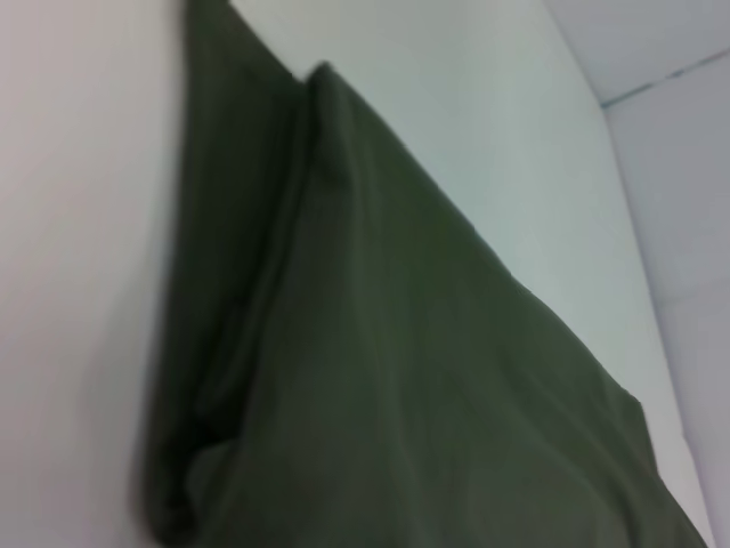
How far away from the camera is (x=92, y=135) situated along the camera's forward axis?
20.6 cm

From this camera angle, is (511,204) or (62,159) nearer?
(62,159)

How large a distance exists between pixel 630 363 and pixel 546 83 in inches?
13.48

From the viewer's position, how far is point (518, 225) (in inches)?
21.59

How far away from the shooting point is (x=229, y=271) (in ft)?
0.746

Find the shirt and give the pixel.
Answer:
(400, 341)

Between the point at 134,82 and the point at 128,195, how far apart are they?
4.4 cm

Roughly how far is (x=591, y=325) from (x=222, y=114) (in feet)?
1.584

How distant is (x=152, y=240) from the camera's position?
0.212 metres

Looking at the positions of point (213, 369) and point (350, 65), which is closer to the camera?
point (213, 369)

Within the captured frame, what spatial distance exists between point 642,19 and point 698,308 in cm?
43.0

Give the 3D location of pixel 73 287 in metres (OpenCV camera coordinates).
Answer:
(-0.074, 0.002, 0.183)

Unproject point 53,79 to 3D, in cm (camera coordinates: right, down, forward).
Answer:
(-8.7, -5.7, 20.1)

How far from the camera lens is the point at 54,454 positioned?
163 millimetres

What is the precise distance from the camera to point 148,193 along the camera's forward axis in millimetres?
217

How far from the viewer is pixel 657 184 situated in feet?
3.542

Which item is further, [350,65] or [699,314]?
[699,314]

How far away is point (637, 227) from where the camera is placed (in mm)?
1071
